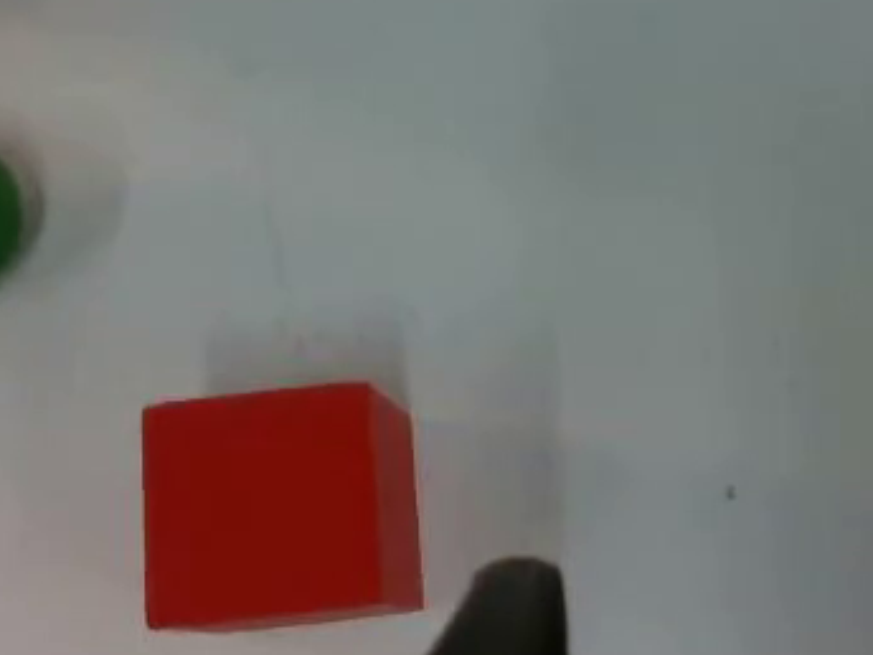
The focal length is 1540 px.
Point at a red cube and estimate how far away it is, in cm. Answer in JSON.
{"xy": [277, 491], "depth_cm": 33.0}
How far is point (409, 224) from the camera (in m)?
0.400
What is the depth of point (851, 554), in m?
0.372
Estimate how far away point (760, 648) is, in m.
0.366
